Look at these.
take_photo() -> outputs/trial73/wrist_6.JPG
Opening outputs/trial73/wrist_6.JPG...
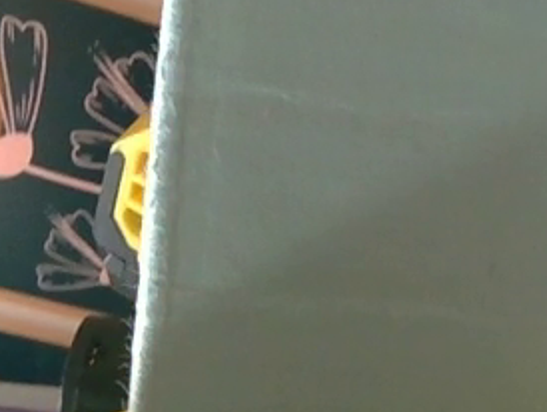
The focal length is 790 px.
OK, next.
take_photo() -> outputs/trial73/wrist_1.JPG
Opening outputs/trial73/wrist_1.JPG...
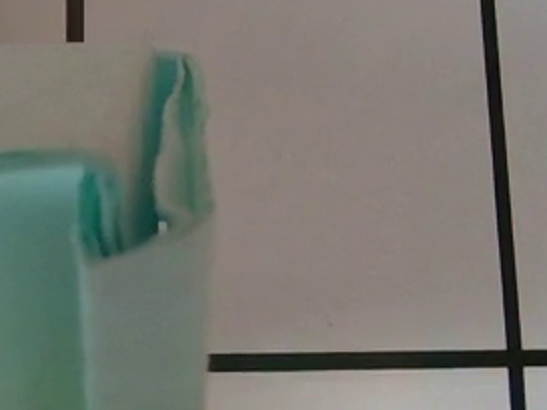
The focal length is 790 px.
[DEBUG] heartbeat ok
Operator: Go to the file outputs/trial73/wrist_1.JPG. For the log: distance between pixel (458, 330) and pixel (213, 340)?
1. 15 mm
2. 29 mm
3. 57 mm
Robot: 3
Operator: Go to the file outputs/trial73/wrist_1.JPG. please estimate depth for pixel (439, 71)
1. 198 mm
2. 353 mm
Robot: 1
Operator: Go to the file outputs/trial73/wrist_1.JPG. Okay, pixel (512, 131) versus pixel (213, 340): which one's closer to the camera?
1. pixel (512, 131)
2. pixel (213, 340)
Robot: 2
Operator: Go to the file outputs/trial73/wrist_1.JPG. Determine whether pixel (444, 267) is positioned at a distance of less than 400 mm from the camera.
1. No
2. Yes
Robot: 2
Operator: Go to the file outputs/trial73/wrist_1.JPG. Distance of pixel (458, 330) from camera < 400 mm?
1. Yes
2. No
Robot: 1
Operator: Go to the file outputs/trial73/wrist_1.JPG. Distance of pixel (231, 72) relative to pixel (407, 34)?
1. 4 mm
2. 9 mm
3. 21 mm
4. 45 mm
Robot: 4
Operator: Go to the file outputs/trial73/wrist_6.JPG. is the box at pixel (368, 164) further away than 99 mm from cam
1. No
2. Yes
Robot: 1
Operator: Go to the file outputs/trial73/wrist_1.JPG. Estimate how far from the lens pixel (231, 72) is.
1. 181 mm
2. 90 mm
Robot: 1
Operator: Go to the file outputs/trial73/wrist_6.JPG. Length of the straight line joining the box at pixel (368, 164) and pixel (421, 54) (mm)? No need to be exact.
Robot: 11 mm
